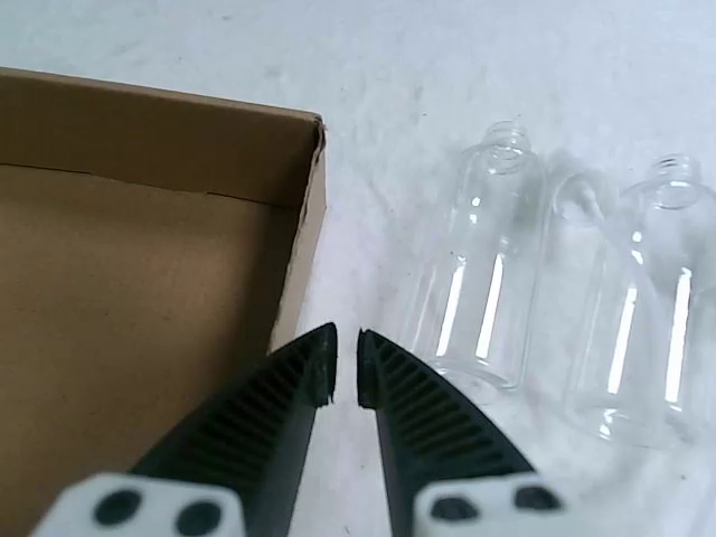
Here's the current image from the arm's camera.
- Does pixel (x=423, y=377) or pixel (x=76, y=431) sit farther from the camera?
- pixel (x=76, y=431)
